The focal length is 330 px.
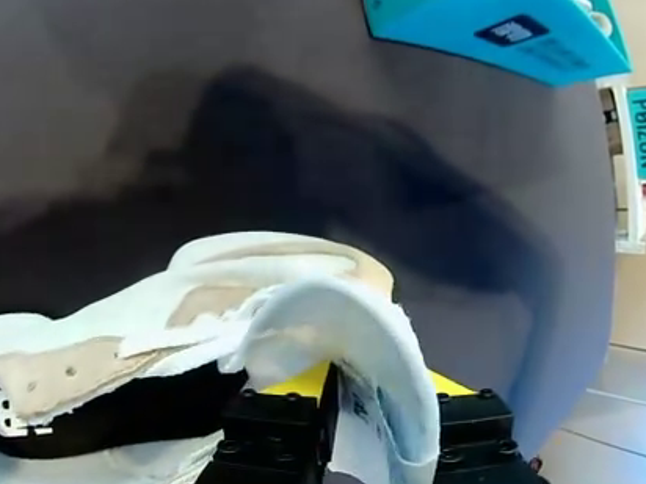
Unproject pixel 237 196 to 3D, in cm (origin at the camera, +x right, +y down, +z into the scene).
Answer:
(-5.2, -2.7, 19.2)

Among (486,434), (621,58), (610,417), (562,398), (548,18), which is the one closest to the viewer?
(486,434)

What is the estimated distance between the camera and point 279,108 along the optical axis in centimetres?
20.0

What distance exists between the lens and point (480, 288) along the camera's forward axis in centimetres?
29.7

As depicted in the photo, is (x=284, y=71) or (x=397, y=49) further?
(x=397, y=49)

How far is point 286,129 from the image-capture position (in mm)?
203

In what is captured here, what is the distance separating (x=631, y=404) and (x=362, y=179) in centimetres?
232.8

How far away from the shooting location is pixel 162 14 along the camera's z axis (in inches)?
6.20

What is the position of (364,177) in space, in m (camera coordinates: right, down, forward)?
(0.029, -0.046, 0.230)

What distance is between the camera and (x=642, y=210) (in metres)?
0.939

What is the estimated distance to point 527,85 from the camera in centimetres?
33.4

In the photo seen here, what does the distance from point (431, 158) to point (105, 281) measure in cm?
25.5

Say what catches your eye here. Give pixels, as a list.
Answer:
- tongue [317, 320]

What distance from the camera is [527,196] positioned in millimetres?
333

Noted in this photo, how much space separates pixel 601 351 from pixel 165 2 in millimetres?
955

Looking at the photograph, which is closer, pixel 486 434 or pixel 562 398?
pixel 486 434

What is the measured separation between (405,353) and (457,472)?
3.3cm

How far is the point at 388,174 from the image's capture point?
0.785ft
